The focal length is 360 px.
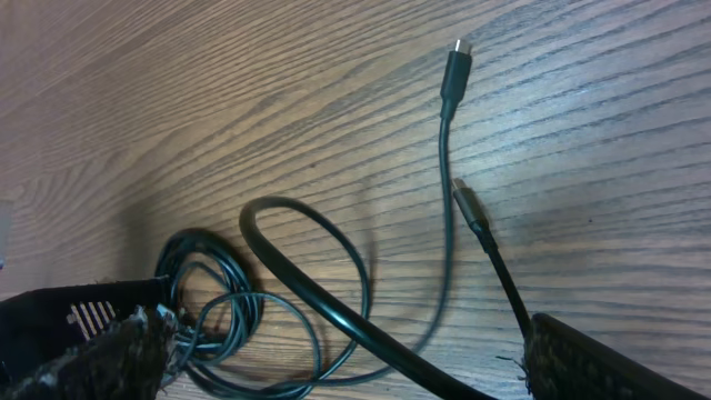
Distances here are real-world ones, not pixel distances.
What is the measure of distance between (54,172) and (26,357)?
260 mm

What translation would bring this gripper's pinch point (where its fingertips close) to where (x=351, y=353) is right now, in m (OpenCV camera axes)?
(0.000, 0.065, 0.136)

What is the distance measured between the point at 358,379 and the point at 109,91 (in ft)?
1.087

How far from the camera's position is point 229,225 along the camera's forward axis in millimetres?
272

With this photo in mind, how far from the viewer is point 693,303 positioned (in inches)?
6.05

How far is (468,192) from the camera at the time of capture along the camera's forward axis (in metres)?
0.193

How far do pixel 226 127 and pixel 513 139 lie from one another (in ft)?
0.650

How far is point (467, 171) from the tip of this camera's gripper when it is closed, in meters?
0.126

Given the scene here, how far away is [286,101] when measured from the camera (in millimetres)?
244

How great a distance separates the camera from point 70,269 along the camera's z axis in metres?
0.378

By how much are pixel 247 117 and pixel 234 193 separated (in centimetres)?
5.7

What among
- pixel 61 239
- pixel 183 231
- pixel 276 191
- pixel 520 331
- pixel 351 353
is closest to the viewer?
pixel 520 331

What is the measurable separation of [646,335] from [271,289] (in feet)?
0.700

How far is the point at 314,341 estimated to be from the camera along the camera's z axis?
0.241m

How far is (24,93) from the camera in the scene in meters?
0.403

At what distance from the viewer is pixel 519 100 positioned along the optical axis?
180mm

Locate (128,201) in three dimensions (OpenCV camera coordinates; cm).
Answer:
(-20.5, 0.3, 32.7)

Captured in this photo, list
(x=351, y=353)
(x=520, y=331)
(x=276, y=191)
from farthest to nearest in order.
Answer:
(x=276, y=191)
(x=351, y=353)
(x=520, y=331)

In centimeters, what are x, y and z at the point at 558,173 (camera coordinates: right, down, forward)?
(10.0, -1.2, 17.4)

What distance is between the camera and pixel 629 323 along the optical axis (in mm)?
164

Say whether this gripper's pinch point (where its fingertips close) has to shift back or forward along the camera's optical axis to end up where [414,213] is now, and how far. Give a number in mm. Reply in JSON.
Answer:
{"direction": "forward", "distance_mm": 112}

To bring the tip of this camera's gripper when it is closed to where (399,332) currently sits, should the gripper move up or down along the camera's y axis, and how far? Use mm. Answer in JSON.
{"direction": "down", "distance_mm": 46}

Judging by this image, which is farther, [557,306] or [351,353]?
[351,353]

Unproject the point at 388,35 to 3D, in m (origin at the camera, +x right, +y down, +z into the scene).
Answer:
(0.021, -0.095, 0.209)

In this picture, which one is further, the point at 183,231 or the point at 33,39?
the point at 33,39

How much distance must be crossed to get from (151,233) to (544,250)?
30.4cm
